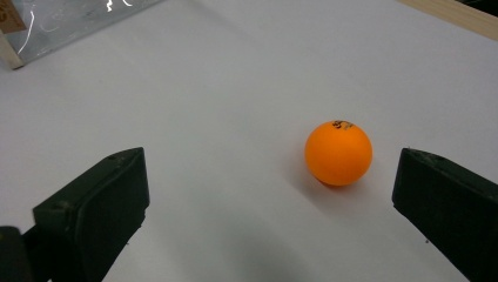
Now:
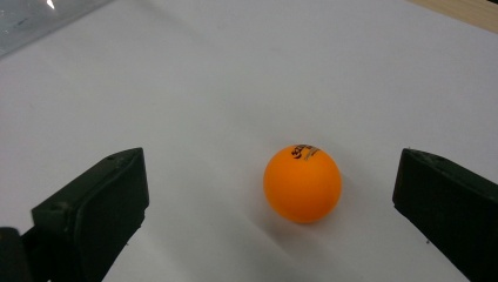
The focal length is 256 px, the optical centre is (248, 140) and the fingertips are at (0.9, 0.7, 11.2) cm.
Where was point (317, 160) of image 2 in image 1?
[354, 132]
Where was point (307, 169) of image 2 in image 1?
[345, 137]
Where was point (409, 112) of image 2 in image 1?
[425, 105]
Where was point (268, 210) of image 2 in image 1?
[305, 175]
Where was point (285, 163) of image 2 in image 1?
[327, 132]
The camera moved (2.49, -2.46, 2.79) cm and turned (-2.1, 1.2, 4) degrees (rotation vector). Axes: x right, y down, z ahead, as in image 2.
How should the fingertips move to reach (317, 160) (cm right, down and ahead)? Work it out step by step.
Match in image 1: (354, 132)
Lens distortion: small
With the camera's turn undone = (354, 132) rotated by (2.1, -1.2, -4) degrees = (347, 116)
Parallax in y = 116 - 160 = -44 px
Pixels from centre = 116 - 140 = -24 px
Depth = (focal length · move down - pixels from centre · move ahead) / parallax = (256 · (-2.46) - (-24) · 2.79) / (-44) = (-629.76 - (-66.96)) / (-44) = -562.8 / (-44) = 12.8 cm
Right of the camera = (x - centre x) · depth / focal length = (317 - 248) · 12.8 / 256 = 3.5 cm
Down from the camera = (y - centre y) · depth / focal length = (160 - 140) · 12.8 / 256 = 1.0 cm
From the fingertips = (right, down, depth) - fingertips = (3.5, 1.0, 12.8) - (0.9, 0.7, 11.2) = (2.6, 0.3, 1.6) cm
Between the fingers? maybe
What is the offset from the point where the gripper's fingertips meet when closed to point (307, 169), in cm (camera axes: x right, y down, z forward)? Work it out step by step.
Match in image 1: (345, 137)
Lens distortion: small
With the camera's turn undone = (345, 137) rotated by (2.1, -1.2, -4) degrees = (338, 121)
Parallax in y = 121 - 169 = -48 px
Pixels from centre = 121 - 140 = -19 px
Depth = (focal length · move down - pixels from centre · move ahead) / parallax = (256 · (-2.46) - (-19) · 2.79) / (-48) = (-629.76 - (-53.01)) / (-48) = -576.75 / (-48) = 12.0 cm
Right of the camera = (x - centre x) · depth / focal length = (307 - 248) · 12.0 / 256 = 2.8 cm
Down from the camera = (y - centre y) · depth / focal length = (169 - 140) · 12.0 / 256 = 1.4 cm
From the fingertips = (right, down, depth) - fingertips = (2.8, 1.4, 12.0) - (0.9, 0.7, 11.2) = (1.9, 0.7, 0.8) cm
Between the fingers? yes
